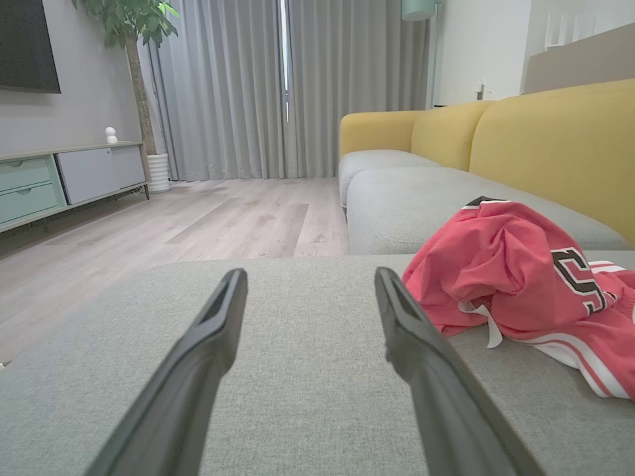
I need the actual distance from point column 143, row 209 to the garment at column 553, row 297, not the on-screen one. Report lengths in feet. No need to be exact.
9

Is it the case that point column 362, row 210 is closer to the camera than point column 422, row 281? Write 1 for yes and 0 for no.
0

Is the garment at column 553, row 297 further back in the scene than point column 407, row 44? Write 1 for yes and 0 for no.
0

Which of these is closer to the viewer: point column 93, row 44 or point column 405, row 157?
point column 405, row 157

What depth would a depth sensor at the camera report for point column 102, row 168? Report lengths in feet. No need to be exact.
7

